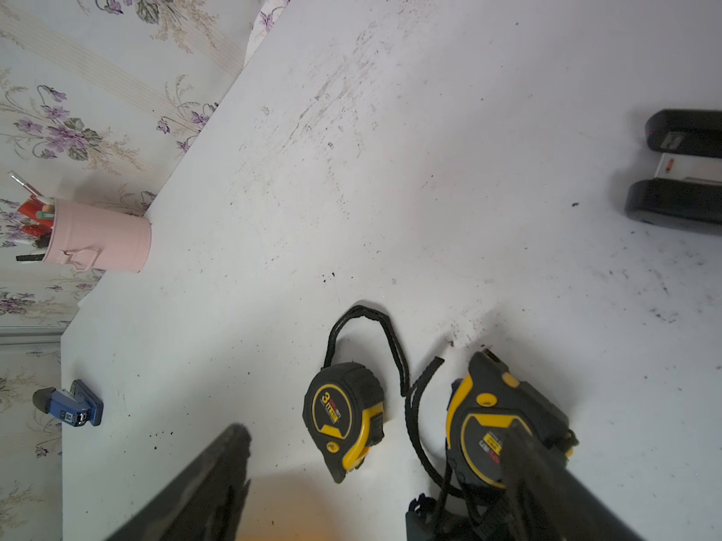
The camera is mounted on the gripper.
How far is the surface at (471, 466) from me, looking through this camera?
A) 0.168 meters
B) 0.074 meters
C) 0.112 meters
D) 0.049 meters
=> A)
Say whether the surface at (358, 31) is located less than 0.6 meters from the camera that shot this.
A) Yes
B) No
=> A)
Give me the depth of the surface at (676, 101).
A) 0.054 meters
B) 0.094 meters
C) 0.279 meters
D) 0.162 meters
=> D)
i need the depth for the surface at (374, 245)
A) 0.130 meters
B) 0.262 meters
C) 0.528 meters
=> B)
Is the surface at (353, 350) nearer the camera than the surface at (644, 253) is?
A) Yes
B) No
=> B)
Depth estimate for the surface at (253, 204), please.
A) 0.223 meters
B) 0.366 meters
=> B)
